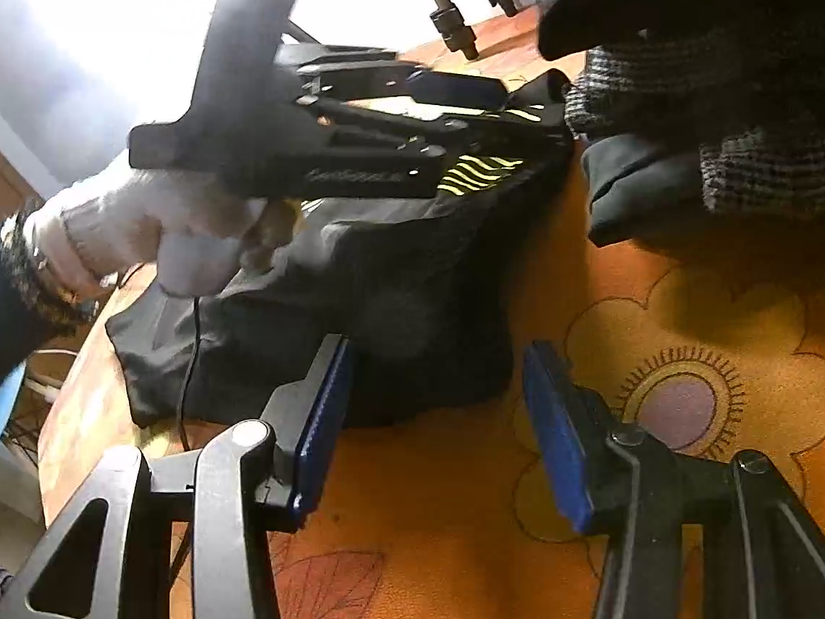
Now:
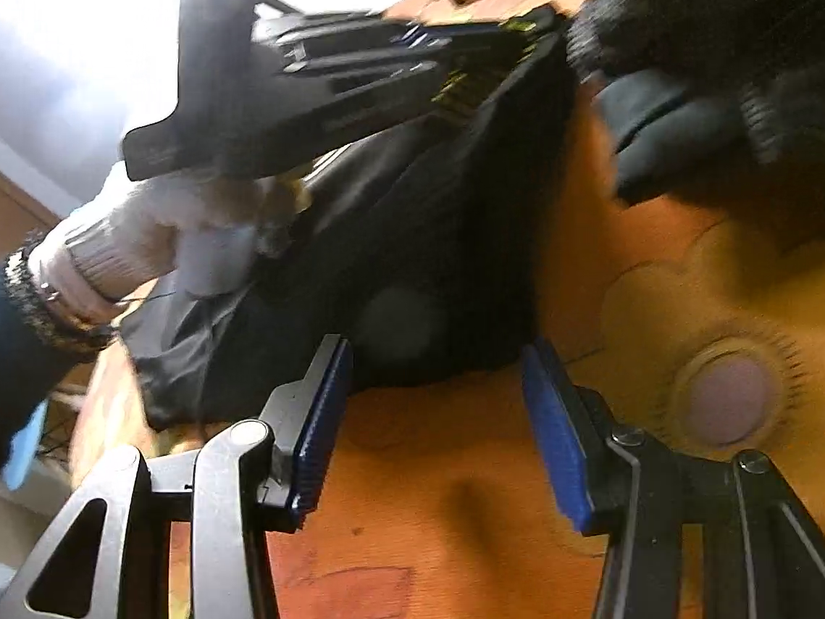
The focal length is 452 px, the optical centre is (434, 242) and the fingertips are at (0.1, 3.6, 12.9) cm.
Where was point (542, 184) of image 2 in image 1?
[526, 227]
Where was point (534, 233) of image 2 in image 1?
[516, 269]
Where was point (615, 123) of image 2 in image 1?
[594, 177]
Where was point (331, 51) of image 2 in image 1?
[345, 87]
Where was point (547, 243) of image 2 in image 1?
[526, 278]
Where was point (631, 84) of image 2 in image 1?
[609, 145]
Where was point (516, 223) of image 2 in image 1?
[500, 258]
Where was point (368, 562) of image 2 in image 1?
[341, 547]
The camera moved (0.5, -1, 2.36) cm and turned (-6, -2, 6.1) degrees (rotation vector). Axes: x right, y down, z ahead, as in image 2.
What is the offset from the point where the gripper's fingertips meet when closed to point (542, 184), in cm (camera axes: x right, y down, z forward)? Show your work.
Match in image 1: (526, 227)
Lens distortion: small
Without the rotation = (526, 227) rotated by (6, 2, -6.1) degrees = (539, 168)
Shift in y = 168 - 184 = -16 px
Pixels from centre = 168 - 242 = -74 px
Depth = (focal length * move down - pixels from centre * move ahead) / shift = (452 * (-1) - (-74) * 2.36) / (-16) = (-452 - (-174.64)) / (-16) = -277.36 / (-16) = 17.3 cm
Right of the camera = (x - centre x) * depth / focal length = (542 - 434) * 17.3 / 452 = 4.1 cm
Down from the camera = (y - centre y) * depth / focal length = (184 - 242) * 17.3 / 452 = -2.2 cm
Offset = (right, down, depth) - fingertips = (4.1, -2.2, 17.3) - (0.1, 3.6, 12.9) = (4.0, -5.8, 4.4) cm
Between the fingers? no
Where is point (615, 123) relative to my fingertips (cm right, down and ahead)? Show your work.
Match in image 1: (594, 177)
Lens distortion: too large to triangulate
Depth ≈ 12.1 cm
Right of the camera ≈ 5.3 cm
Down from the camera ≈ -3.5 cm
Offset = (right, down, depth) - fingertips = (5.3, -3.5, 12.1) - (0.1, 3.6, 12.9) = (5.2, -7.1, -0.8) cm
Between the fingers? no
